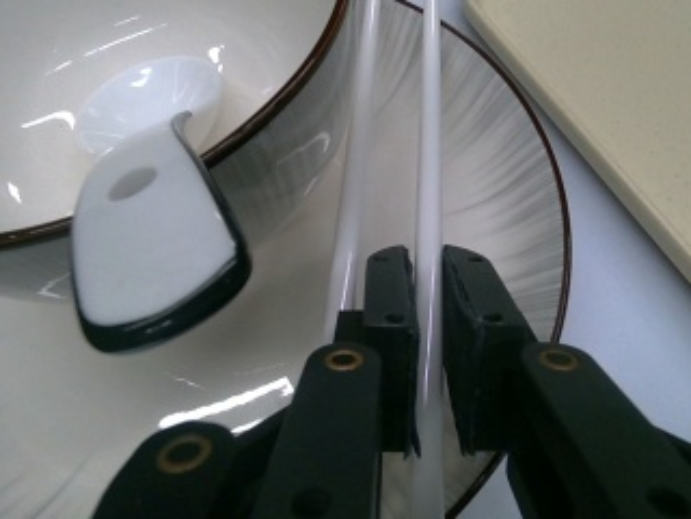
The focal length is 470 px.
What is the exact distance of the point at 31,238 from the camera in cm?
6.9

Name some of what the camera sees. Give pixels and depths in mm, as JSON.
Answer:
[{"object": "white soup spoon", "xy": [152, 232], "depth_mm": 51}]

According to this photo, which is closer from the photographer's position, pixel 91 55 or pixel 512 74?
pixel 91 55

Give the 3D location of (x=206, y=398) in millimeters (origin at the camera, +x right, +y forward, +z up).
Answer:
(-36, 124, -36)

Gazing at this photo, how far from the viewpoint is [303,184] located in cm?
9.7

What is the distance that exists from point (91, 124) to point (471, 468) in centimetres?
13.0

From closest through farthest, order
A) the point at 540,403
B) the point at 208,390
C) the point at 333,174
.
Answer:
the point at 540,403
the point at 208,390
the point at 333,174

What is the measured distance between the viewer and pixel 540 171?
0.380 ft

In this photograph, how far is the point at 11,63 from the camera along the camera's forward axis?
12.7 cm

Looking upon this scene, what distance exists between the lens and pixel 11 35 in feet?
0.41

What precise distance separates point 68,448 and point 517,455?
0.11 metres

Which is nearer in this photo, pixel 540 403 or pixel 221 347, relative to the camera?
pixel 540 403

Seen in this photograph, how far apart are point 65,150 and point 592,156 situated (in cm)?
15.3

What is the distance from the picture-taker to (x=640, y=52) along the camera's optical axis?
162 millimetres

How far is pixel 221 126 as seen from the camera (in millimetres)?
141

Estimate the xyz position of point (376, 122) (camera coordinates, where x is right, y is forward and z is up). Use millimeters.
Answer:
(10, 153, 45)

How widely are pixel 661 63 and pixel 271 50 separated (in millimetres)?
137

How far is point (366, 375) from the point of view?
0.216 feet
